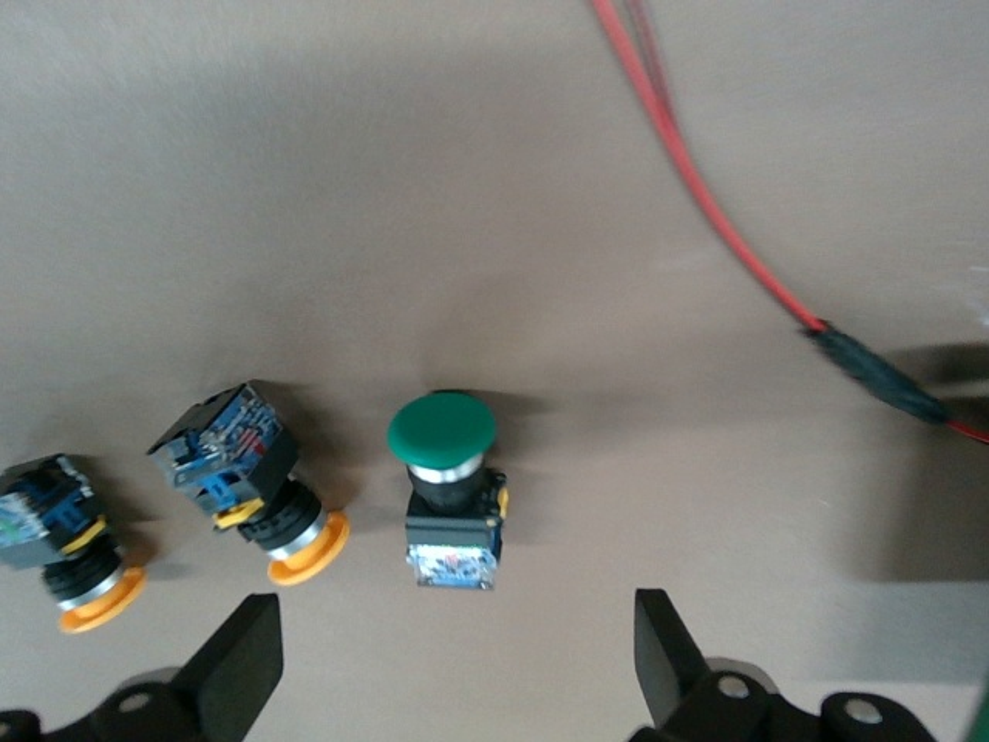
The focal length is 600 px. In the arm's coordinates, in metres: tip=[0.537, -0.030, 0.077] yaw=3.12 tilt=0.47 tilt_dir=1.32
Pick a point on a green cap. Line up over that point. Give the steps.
Green cap: pixel (442, 428)
Going straight down, the gripper lands at: (497, 423)
Gap right in the picture: about -0.016 m
Gap up in the picture: about 0.012 m
Picture right, in the arm's axes = (cos(yaw), sin(yaw)) = (cos(3.12), sin(3.12)) = (-1.000, 0.022)
Picture up, in the arm's axes = (-sin(yaw), cos(yaw)) = (-0.022, -1.000)
Move = gap right * picture right + gap up * picture up = -0.016 * (-1.000, 0.022) + 0.012 * (-0.022, -1.000) = (0.016, -0.012) m
Goal = tip + move = (0.537, -0.030) + (0.016, -0.012) = (0.553, -0.042) m
Length of the move = sqrt(0.016^2 + (-0.012)^2) = 0.02000 m
Already lined up (within 0.02 m)? 0.02000 >= 0.02, so no
